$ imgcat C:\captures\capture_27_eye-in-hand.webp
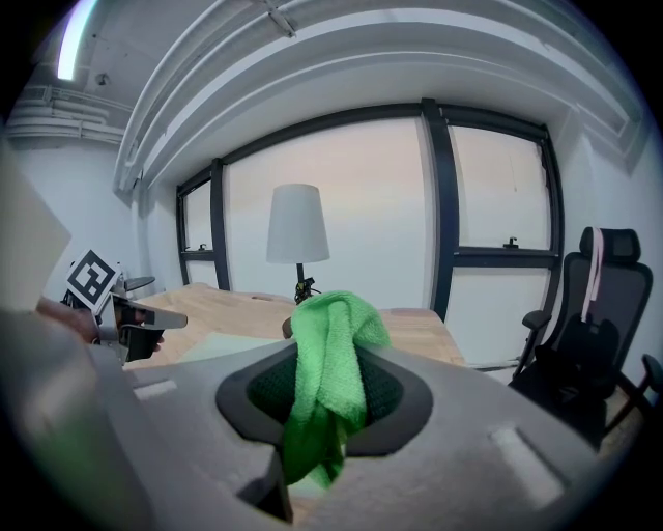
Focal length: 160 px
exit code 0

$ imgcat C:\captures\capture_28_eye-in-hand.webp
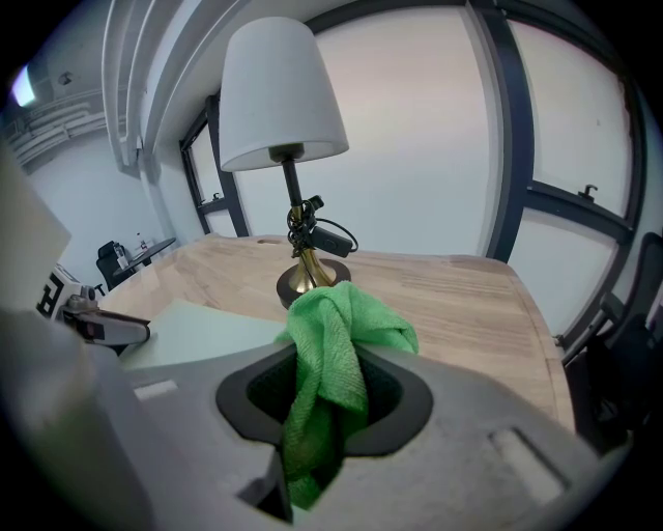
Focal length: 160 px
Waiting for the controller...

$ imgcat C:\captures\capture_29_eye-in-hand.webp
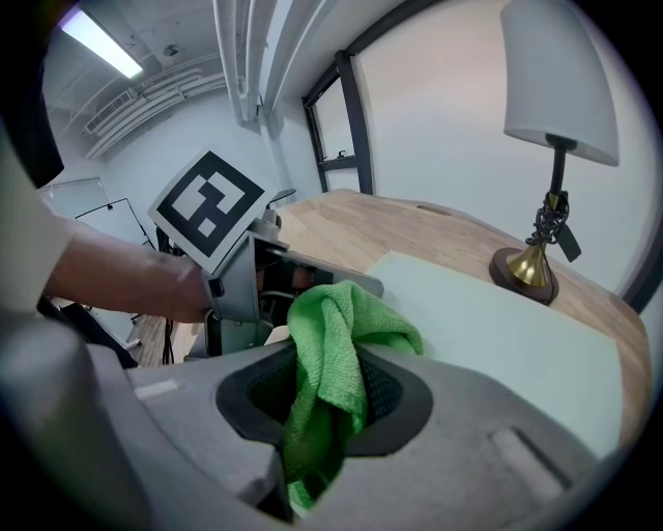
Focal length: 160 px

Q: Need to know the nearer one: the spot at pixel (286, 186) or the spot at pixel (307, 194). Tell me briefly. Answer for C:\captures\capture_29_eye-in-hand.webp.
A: The spot at pixel (307, 194) is closer.
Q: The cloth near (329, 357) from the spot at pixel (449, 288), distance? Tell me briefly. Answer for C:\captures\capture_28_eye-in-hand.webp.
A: Somewhere around 24.6 cm.
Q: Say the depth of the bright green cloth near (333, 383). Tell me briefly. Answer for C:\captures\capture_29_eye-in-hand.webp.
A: Maybe 7.2 cm.
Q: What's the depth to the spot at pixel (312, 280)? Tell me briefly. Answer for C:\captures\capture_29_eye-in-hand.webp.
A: Close to 11.0 cm.
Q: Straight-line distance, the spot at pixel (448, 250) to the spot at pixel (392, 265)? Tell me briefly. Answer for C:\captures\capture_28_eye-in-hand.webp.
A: My estimate is 47.7 cm.
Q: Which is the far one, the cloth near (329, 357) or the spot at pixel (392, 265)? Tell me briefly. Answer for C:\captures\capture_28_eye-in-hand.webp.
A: The spot at pixel (392, 265), by depth.
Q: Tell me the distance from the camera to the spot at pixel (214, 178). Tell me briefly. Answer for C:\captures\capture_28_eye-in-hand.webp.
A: Its depth is about 116.4 cm.
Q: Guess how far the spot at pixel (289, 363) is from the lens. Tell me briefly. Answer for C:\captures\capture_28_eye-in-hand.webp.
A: Maybe 7.6 cm.
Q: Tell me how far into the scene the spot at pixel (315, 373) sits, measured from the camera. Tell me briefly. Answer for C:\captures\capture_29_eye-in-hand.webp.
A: Somewhere near 7.8 cm.
